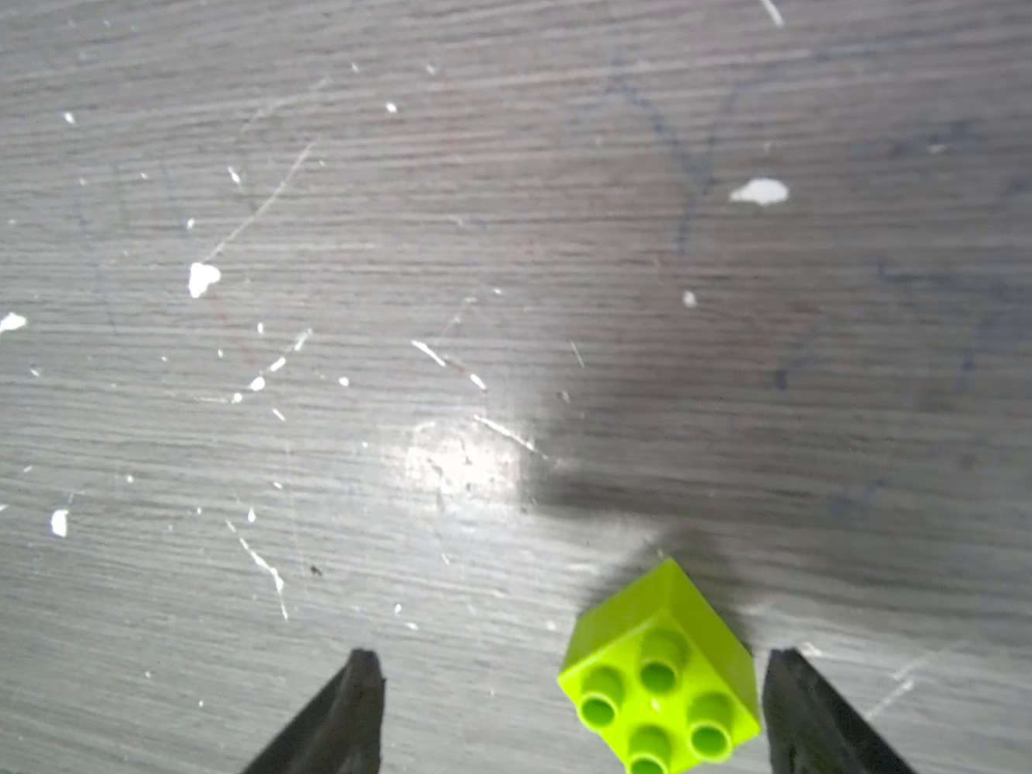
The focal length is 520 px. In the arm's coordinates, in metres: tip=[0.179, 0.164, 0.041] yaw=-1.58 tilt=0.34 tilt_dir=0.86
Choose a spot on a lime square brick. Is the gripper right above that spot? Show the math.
Lime square brick: at (660, 683)
Spot straight below the gripper: (612, 614)
Gap right in the image: about 0.011 m
Gap up in the image: about -0.008 m
Image right, in the arm's axes = (cos(yaw), sin(yaw)) = (cos(-1.58), sin(-1.58)) = (-0.009, -1.000)
Image up, in the arm's axes = (-sin(yaw), cos(yaw)) = (1.000, -0.009)
Move = gap right * image right + gap up * image up = 0.011 * (-0.009, -1.000) + (-0.008) * (1.000, -0.009) = (-0.008, -0.011) m
Goal = tip + move = (0.179, 0.164) + (-0.008, -0.011) = (0.171, 0.153) m
Distance to move = sqrt((-0.008)^2 + (-0.011)^2) = 0.014 m
Lined up (within 0.02 m)? 0.014 < 0.02, so yes
